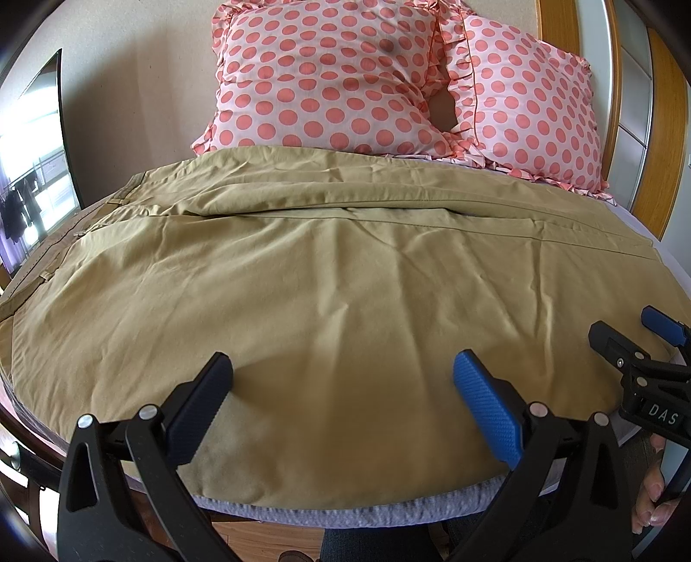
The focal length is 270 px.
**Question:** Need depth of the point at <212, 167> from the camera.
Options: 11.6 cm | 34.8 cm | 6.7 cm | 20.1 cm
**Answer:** 34.8 cm

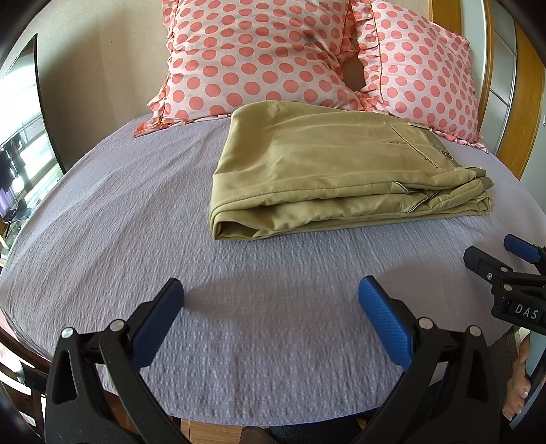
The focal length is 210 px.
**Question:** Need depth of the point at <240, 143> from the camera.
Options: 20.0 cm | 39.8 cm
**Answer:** 20.0 cm

